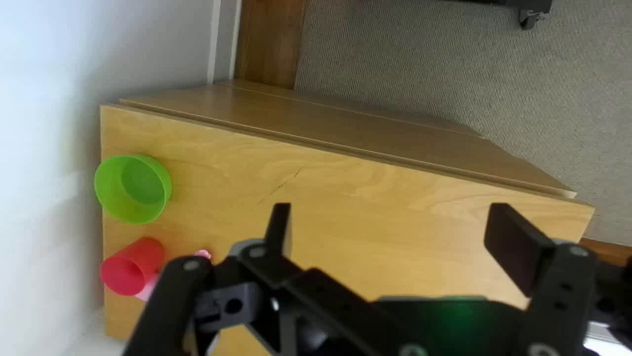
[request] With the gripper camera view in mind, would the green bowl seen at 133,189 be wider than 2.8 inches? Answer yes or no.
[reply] yes
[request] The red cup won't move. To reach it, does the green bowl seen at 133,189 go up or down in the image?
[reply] down
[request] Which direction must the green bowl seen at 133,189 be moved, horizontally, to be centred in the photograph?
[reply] right
